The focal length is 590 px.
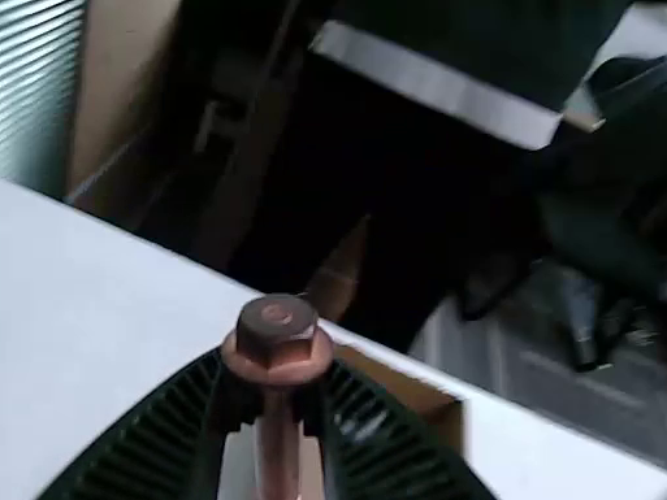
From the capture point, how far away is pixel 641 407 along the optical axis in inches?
74.05

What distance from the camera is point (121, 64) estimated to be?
1238mm

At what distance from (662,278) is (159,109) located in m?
1.489

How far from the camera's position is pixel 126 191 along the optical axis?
1.593 metres

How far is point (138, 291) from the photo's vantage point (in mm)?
520

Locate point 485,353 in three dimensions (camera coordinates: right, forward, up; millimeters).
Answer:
(445, 1745, -305)

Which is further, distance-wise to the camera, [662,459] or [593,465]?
[662,459]

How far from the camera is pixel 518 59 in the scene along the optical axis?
0.747 metres

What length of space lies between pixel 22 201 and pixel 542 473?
1.819 feet

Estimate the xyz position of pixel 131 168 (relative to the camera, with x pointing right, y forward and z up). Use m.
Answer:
(-0.545, 1.568, 0.222)

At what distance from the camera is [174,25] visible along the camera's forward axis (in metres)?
1.478

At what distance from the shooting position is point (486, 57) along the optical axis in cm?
74.9

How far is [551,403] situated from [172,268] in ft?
4.744

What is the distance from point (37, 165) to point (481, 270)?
1488 mm

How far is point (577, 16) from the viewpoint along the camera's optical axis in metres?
0.728

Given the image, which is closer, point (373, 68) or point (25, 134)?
point (373, 68)

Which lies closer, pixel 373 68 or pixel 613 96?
pixel 373 68
